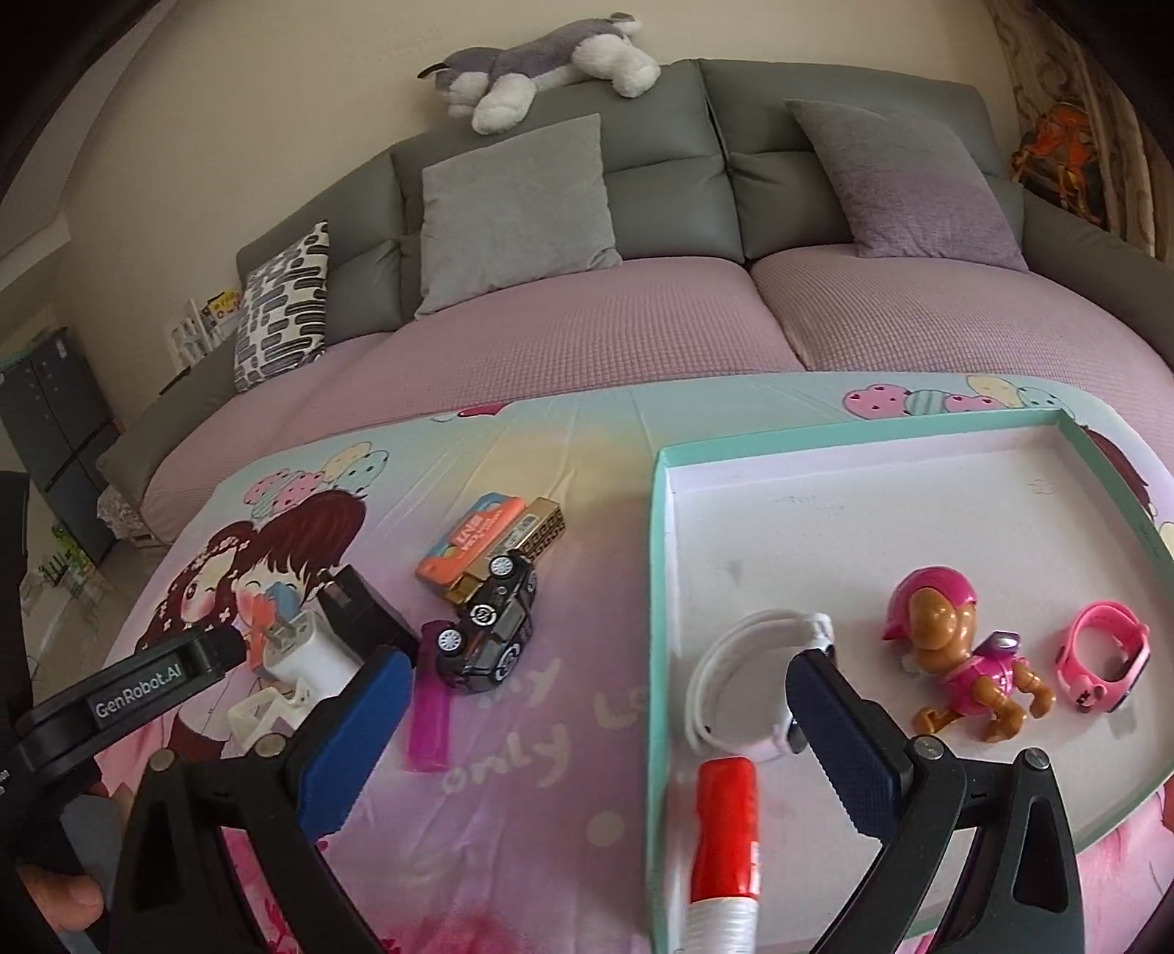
[request] Not the length, the width: how wide is the black toy car?
[reply] 3.3 cm
[request] What's the camera's distance to the white tray?
[reply] 21.3 cm
[request] Tell me the distance from the viewpoint to the black toy car.
[reply] 18.3 cm
[request] How far off is the white tray at (805, 518) from the black toy car at (478, 650)?
[reply] 16.9 cm
